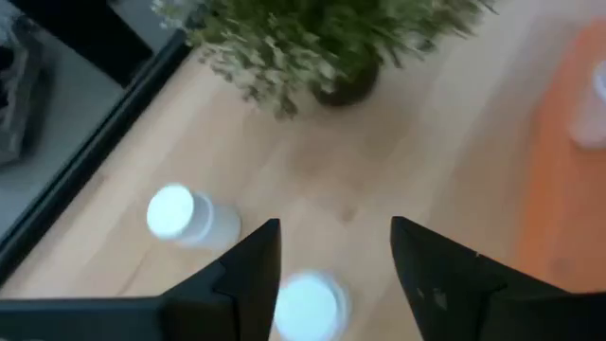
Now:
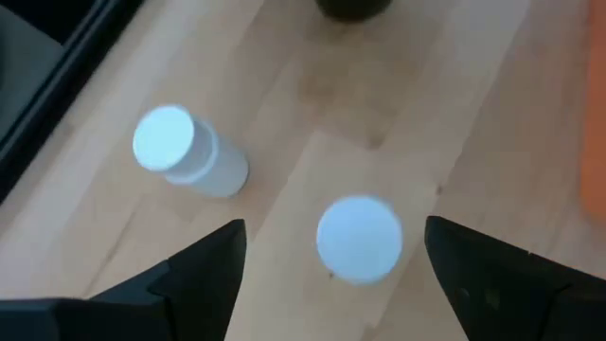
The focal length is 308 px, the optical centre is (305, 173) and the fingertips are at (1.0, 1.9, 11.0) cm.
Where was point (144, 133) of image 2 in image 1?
[154, 207]
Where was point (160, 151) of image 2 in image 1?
[165, 223]
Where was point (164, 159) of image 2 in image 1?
[169, 228]
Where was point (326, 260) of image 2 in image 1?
[283, 333]
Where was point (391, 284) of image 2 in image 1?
out of view
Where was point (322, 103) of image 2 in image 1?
[307, 178]
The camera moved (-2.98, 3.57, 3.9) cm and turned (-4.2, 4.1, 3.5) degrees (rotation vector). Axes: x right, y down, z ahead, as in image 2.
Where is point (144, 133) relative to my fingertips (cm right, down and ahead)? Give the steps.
In image 1: (154, 207)
Lens distortion: small
Without the rotation = (154, 207) rotated by (4.2, -4.1, -3.5) degrees = (129, 195)
Shift in y = 195 − 133 = 62 px
Pixels from centre = 195 − 173 = 22 px
Depth = (focal length × move down − pixels from centre × move ahead) / shift = (308 × 3.57 − 22 × 3.9) / 62 = (1099.56 − 85.8) / 62 = 1013.76 / 62 = 16.4 cm
Right of the camera = (x − centre x) × depth / focal length = (144 − 305) × 16.4 / 308 = -8.6 cm
Down from the camera = (y − centre y) × depth / focal length = (133 − 173) × 16.4 / 308 = -2.1 cm
Offset = (right, down, depth) − fingertips = (-8.6, -2.1, 16.4) − (1.0, 1.9, 11.0) = (-9.6, -4.0, 5.4) cm
Between the fingers? no
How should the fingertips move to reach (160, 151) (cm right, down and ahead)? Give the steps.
In image 1: (165, 223)
Lens distortion: small
Without the rotation = (165, 223) rotated by (4.2, -4.1, -3.5) degrees = (142, 211)
Shift in y = 211 − 151 = 60 px
Pixels from centre = 211 − 173 = 38 px
Depth = (focal length × move down − pixels from centre × move ahead) / shift = (308 × 3.57 − 38 × 3.9) / 60 = (1099.56 − 148.2) / 60 = 951.36 / 60 = 15.9 cm
Right of the camera = (x − centre x) × depth / focal length = (160 − 305) × 15.9 / 308 = -7.5 cm
Down from the camera = (y − centre y) × depth / focal length = (151 − 173) × 15.9 / 308 = -1.1 cm
Offset = (right, down, depth) − fingertips = (-7.5, -1.1, 15.9) − (1.0, 1.9, 11.0) = (-8.5, -3.0, 4.9) cm
Between the fingers? no
